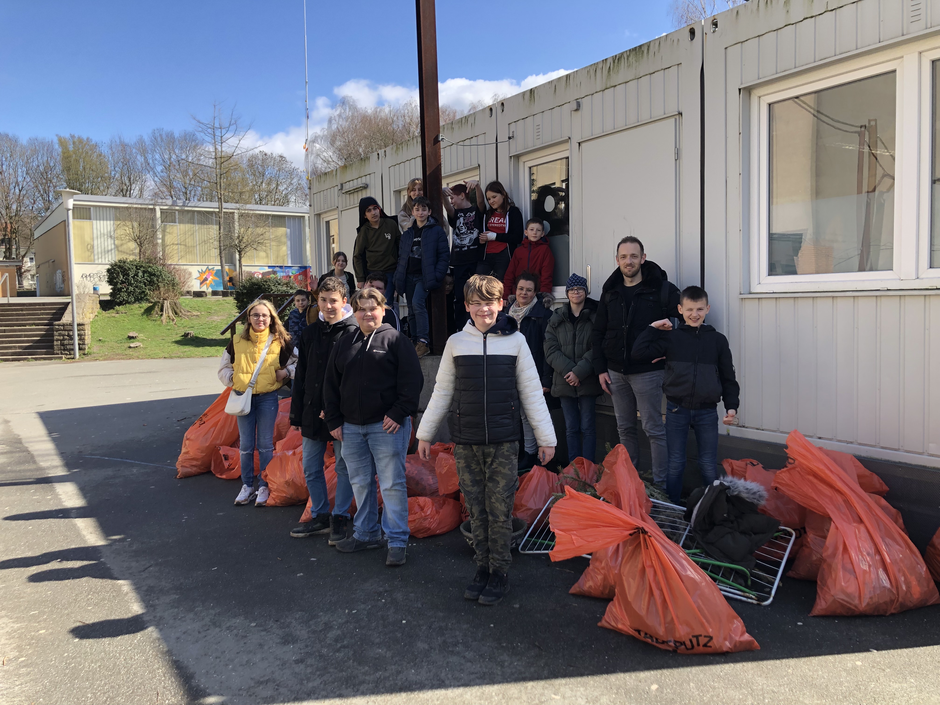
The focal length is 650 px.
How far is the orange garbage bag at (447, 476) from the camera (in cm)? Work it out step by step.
Opposite edges: (442, 452), (448, 493)
Physical span ≈ 31.9 cm
Span in the image = sqrt((448 - 442)^2 + (493 - 452)^2) = 41 px
Distance from the camera = focal length * physical span / span in the image = 650 * 31.9 / 41 = 505.7 cm
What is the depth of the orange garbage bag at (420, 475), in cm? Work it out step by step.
Opposite edges: (416, 453), (416, 496)
Physical span ≈ 34.1 cm
Span in the image = 496 - 453 = 43 px
Distance from the camera = focal length * physical span / span in the image = 650 * 34.1 / 43 = 515.5 cm
